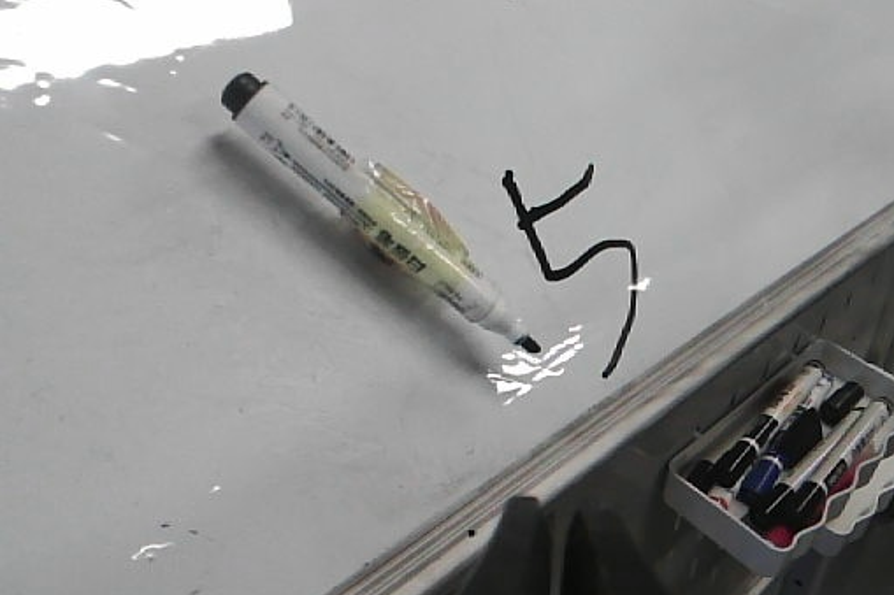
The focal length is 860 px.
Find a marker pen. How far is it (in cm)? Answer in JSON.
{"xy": [390, 215], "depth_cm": 27.6}
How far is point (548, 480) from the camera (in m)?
0.313
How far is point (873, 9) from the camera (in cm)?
53.9
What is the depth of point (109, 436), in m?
0.237
